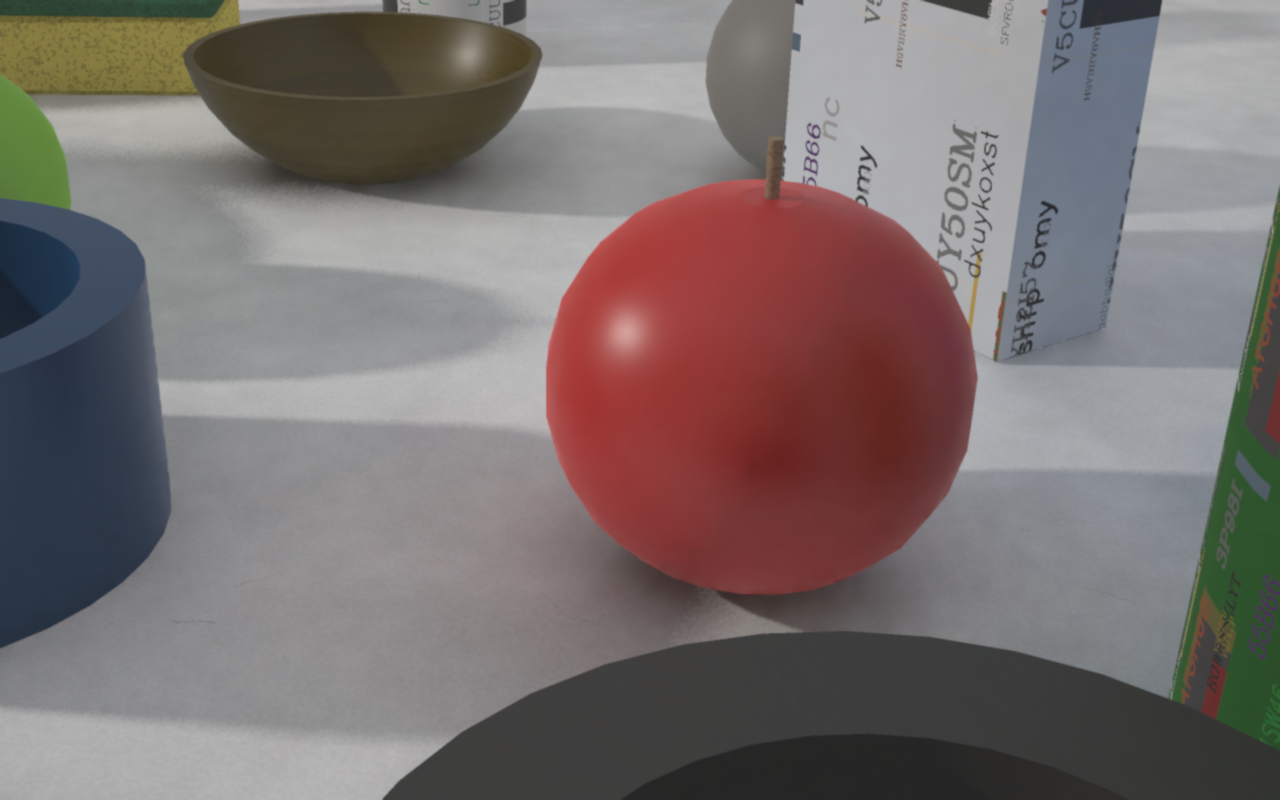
Query: What's the distance to the bowl at (364, 69) from the camera position in cm? Use a full sentence.
Result: Measured from the camera, the bowl at (364, 69) is 53.3 centimeters away.
Query: In this picture, how far from the camera is pixel (978, 88) in cm? Use a full sentence.
Result: The distance from the camera to pixel (978, 88) is 36.3 centimeters.
Query: Distance from camera: which is greater, pixel (899, 133) or pixel (205, 589)? Use a full sentence.
Result: Out of pixel (899, 133) and pixel (205, 589), the one further from the camera is pixel (899, 133).
Query: What's the depth of pixel (1095, 44) in this frame in cm? Use a full sentence.
Result: Judging by eye, pixel (1095, 44) is 35.5 centimeters from the camera.
Query: Work out how far pixel (388, 179) is from the camera's viewpoint. Give it in cm. Use a full sentence.
Result: Along the camera's viewing axis, pixel (388, 179) is 47.5 centimeters out.
Query: How far is the bowl at (364, 69) away from pixel (205, 589) in cm? Use a full sentence.
Result: The straight-line distance between the bowl at (364, 69) and pixel (205, 589) is 28.9 centimeters.
Query: Tell me if pixel (262, 82) is farther away than pixel (377, 113). (yes/no)
Result: yes
Query: what is distance between pixel (1095, 44) and pixel (262, 82)
Give it in cm. Use a full sentence.
Result: The actual distance between pixel (1095, 44) and pixel (262, 82) is close to 27.4 centimeters.
